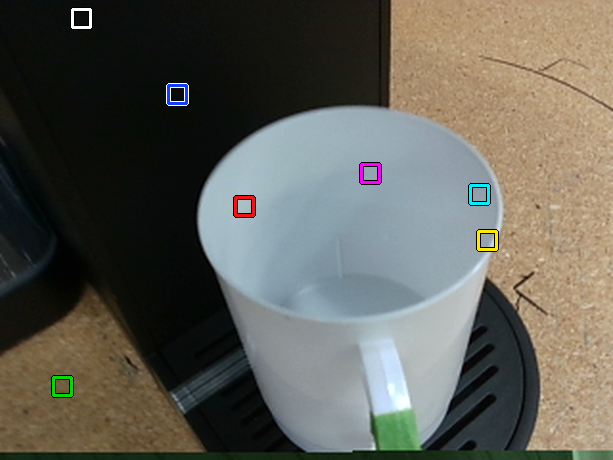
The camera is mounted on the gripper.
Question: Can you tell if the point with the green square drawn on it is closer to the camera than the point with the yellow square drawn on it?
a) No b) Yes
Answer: a)

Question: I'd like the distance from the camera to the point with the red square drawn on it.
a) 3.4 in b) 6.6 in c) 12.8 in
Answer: b)

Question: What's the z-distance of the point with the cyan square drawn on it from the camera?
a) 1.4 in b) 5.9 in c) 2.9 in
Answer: b)

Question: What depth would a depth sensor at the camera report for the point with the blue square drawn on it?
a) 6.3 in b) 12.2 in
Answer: a)

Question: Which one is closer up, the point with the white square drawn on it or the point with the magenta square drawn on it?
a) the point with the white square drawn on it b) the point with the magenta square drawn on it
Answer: a)

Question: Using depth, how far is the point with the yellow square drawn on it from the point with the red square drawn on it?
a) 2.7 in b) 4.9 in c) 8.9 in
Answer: a)

